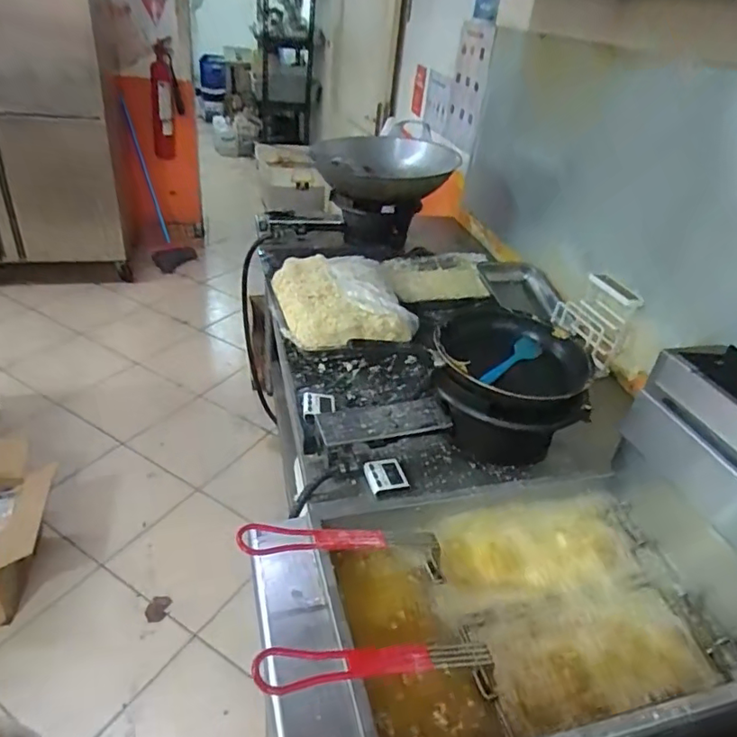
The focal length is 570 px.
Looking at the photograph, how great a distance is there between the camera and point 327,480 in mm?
980

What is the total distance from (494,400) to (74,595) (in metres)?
1.42

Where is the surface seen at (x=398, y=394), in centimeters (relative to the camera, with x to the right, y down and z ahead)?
(6.4, 5.5, 120.8)

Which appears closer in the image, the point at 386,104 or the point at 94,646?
the point at 94,646

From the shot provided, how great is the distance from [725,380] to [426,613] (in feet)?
1.94

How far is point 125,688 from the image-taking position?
1460 millimetres

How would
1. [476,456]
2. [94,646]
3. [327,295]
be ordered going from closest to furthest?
[476,456]
[327,295]
[94,646]

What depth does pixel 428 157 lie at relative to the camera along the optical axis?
6.476 ft

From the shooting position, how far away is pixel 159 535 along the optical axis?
6.082 feet

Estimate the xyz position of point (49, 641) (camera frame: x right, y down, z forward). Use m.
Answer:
(-0.871, 0.745, 1.549)

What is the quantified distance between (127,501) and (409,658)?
5.242ft

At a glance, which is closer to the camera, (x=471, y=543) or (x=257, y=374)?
(x=471, y=543)

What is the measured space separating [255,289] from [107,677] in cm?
165.3

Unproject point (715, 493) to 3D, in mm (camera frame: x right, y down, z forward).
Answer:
(550, 198, 900)

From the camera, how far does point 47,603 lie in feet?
5.38

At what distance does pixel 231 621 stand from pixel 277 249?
118.8cm

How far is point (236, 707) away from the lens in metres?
1.43

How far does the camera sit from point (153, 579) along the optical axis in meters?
1.74

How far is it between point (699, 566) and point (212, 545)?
1414 millimetres

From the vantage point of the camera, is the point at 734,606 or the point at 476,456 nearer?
the point at 734,606

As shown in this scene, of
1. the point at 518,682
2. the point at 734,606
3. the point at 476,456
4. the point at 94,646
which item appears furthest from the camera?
the point at 94,646

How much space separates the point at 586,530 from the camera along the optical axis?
937 mm

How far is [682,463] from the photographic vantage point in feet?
3.07
